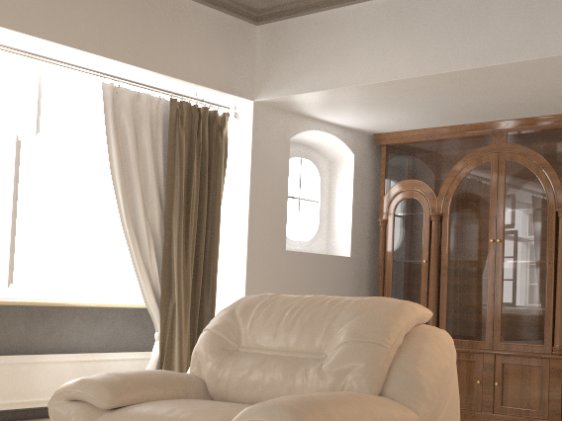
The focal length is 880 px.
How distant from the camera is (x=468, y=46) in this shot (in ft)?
17.3

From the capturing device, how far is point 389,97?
609cm

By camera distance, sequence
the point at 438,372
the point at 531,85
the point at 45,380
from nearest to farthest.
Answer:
1. the point at 438,372
2. the point at 531,85
3. the point at 45,380

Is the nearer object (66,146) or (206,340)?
(206,340)

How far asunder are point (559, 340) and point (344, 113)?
232 centimetres

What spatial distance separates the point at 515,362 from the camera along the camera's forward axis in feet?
20.7

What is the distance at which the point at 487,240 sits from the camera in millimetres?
6642

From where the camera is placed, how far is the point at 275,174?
659cm

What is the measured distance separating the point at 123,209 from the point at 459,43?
2.37m

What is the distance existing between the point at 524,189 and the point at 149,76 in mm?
2831

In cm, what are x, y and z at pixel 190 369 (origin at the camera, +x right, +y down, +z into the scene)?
(-38, 67, 372)

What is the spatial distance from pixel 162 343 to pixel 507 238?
2.66 meters

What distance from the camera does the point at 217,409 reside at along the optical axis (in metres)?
3.06

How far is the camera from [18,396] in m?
5.84

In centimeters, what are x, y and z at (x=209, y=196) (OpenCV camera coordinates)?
(-50, -10, 625)

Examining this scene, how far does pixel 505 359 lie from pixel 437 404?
3444 millimetres

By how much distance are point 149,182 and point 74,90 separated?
1021mm

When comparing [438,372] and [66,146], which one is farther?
[66,146]

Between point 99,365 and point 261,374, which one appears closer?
point 261,374

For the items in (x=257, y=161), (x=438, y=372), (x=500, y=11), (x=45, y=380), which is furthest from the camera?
(x=257, y=161)

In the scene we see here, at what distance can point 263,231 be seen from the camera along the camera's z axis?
6.47m

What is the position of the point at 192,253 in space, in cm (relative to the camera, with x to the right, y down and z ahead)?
(-61, 30, 614)

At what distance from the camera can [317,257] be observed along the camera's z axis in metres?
6.91
